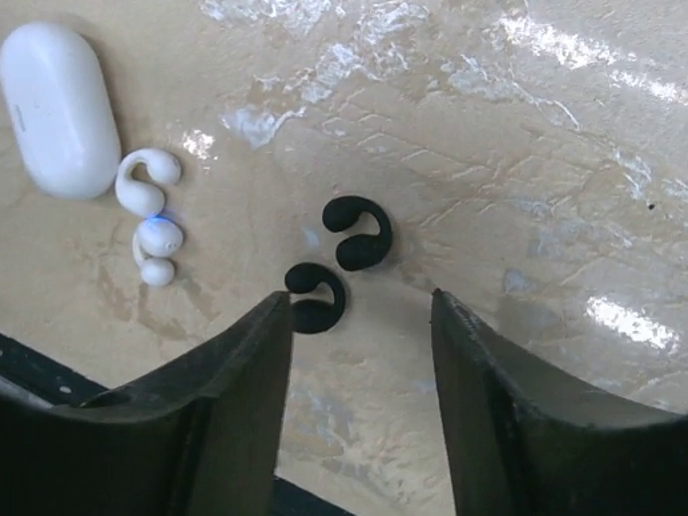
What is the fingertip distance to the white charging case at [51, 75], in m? Distance is 0.141 m.
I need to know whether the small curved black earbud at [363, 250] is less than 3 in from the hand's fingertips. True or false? True
